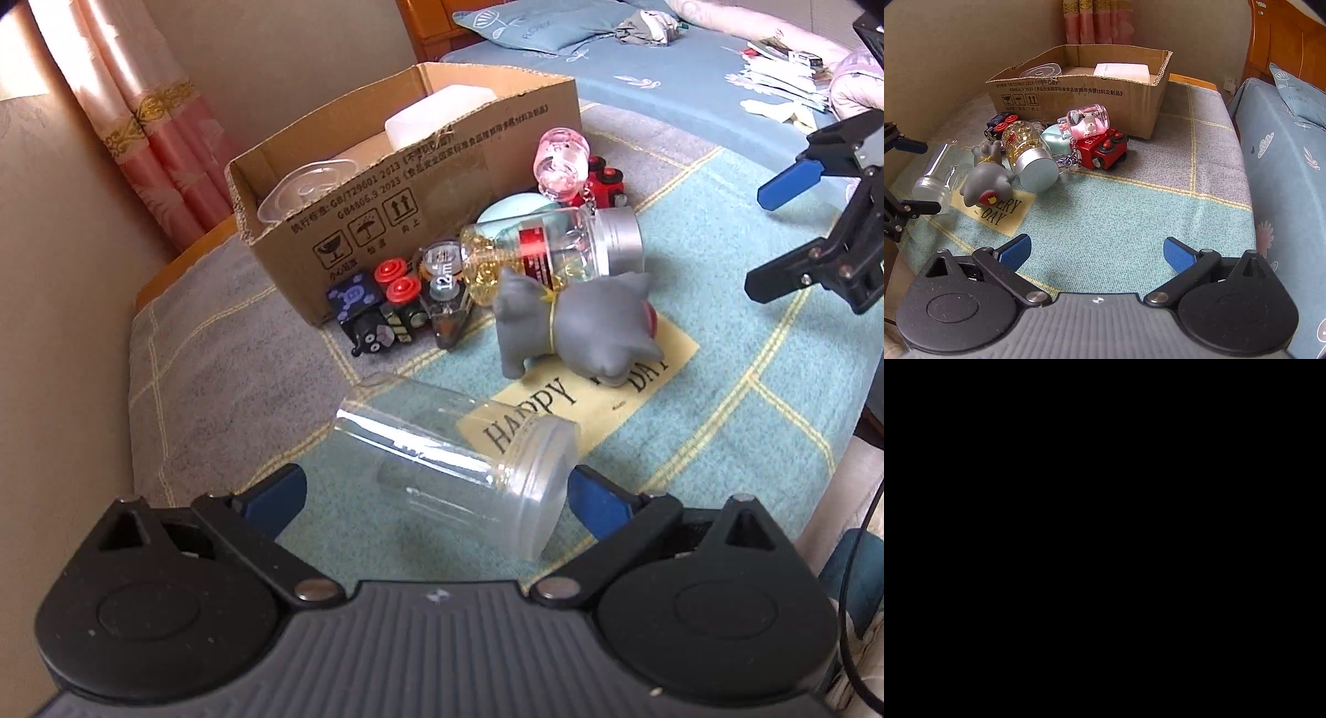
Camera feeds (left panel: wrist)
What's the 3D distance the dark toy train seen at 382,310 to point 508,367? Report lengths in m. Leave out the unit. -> 0.072
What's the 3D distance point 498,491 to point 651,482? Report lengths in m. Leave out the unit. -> 0.069
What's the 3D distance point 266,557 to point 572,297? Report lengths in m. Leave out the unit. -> 0.140
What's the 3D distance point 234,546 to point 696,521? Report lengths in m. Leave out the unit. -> 0.100
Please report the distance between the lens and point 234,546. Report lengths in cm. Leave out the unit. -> 6.9
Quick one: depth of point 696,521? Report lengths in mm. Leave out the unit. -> 77
